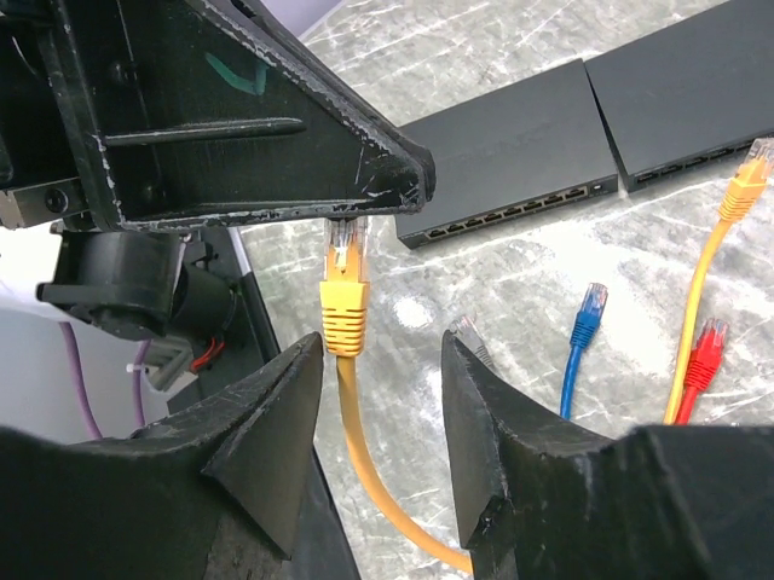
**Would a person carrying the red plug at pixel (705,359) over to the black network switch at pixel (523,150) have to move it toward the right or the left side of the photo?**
Left

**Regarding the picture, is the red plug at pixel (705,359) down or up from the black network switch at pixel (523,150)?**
Down

